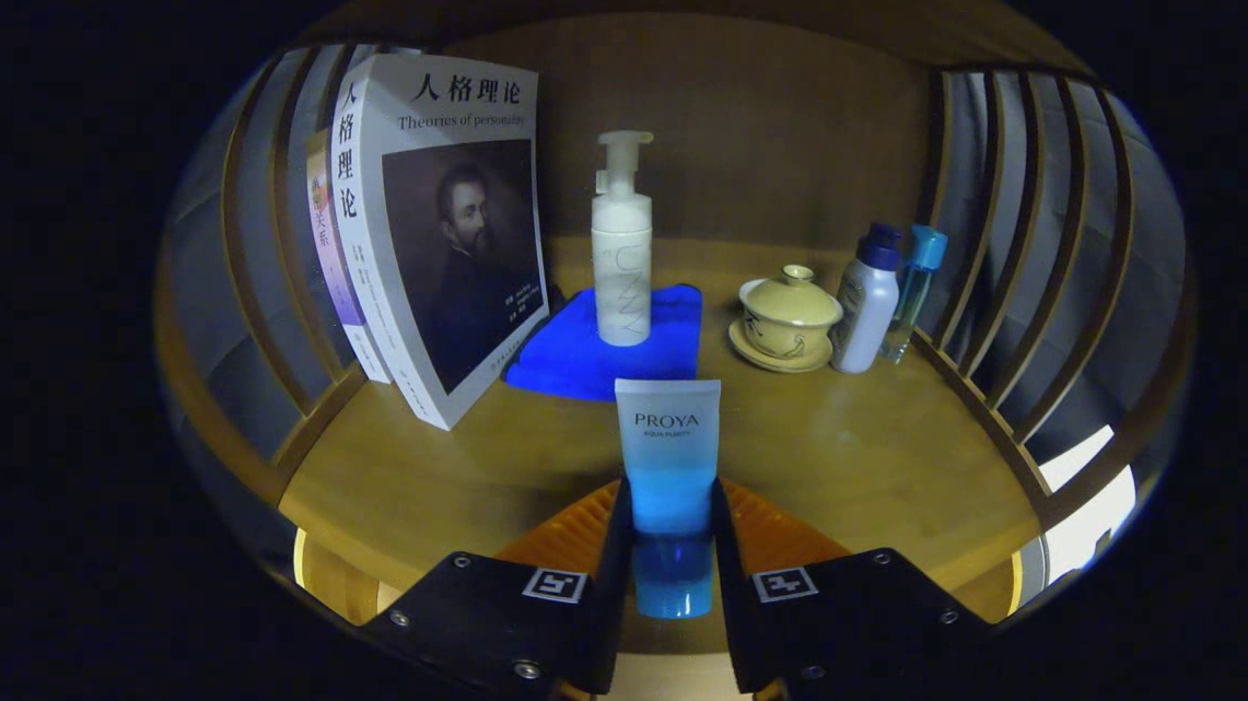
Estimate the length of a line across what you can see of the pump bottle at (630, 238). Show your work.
Real size ≈ 4.1 cm
Edges: (591, 238), (652, 238)
Apparent size = 652 - 591 = 61 px
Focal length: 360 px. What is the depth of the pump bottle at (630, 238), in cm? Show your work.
Distance from the camera = focal length × real size / apparent size = 360 × 4.1 / 61 = 24.2 cm
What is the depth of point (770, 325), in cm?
24.6
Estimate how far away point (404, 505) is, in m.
0.14
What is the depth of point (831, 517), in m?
0.16
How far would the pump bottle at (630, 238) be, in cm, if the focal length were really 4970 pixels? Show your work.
Distance from the camera = focal length × real size / apparent size = 4970 × 4.1 / 61 = 334.0 cm
